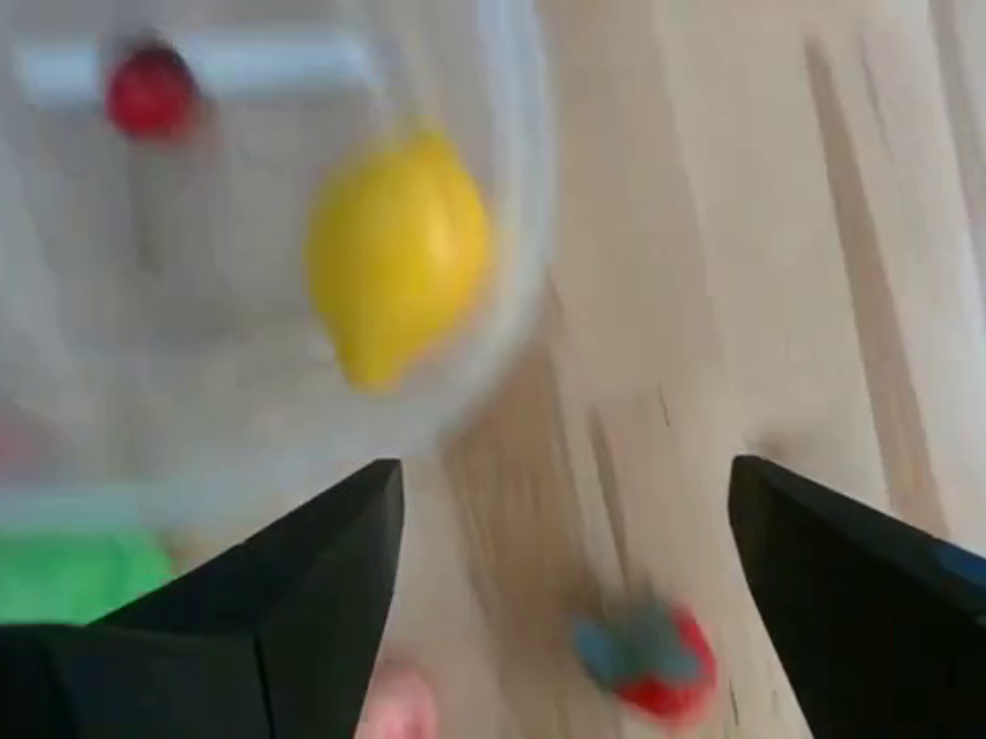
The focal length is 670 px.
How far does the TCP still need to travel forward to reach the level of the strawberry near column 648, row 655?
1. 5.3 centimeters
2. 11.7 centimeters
1.
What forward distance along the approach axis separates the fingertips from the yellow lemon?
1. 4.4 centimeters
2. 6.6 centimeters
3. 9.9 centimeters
1.
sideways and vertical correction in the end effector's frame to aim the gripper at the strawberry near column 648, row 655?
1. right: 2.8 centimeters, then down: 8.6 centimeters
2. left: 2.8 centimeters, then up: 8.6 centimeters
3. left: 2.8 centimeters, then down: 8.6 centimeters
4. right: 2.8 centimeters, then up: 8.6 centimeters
1.
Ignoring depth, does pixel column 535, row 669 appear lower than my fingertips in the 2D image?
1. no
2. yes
2.
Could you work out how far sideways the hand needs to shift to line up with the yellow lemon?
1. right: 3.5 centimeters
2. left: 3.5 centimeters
2.
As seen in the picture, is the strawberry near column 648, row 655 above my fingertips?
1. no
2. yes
1.
